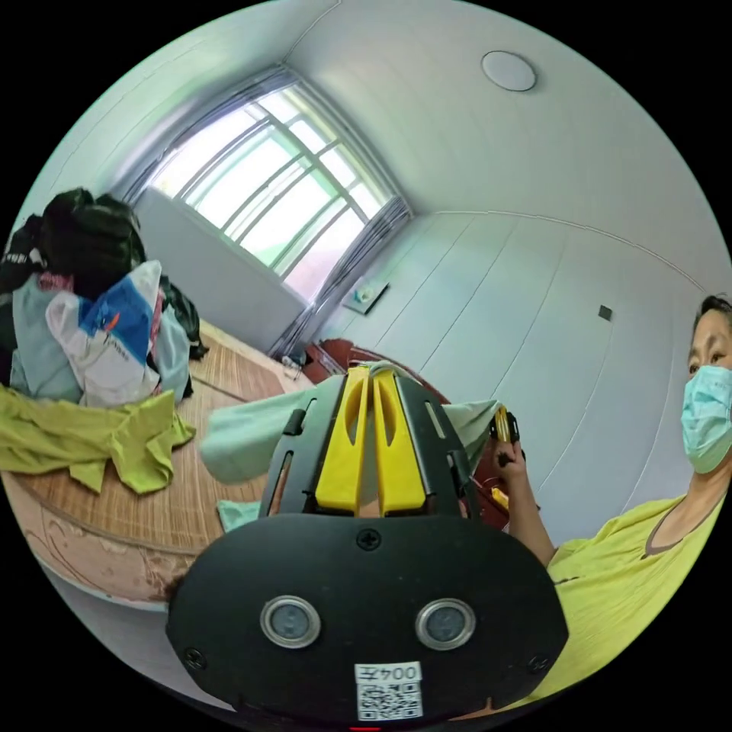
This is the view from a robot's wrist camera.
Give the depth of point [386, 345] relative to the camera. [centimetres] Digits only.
264.5
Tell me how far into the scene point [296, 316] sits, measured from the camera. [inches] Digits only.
132.6
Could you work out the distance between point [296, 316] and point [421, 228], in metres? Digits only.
2.740
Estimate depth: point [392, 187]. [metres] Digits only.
3.190
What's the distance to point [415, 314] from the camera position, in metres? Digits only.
2.611
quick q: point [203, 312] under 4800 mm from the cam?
Yes.
